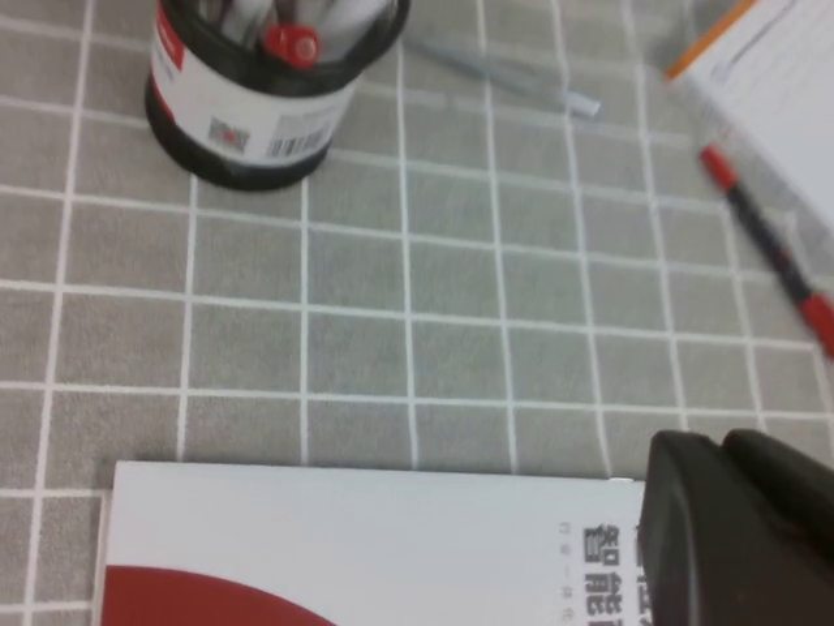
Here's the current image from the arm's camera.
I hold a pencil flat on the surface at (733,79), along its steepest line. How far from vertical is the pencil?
89°
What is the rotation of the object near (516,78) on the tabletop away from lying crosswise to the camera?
10°
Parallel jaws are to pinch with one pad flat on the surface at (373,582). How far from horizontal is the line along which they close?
89°
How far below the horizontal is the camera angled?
62°
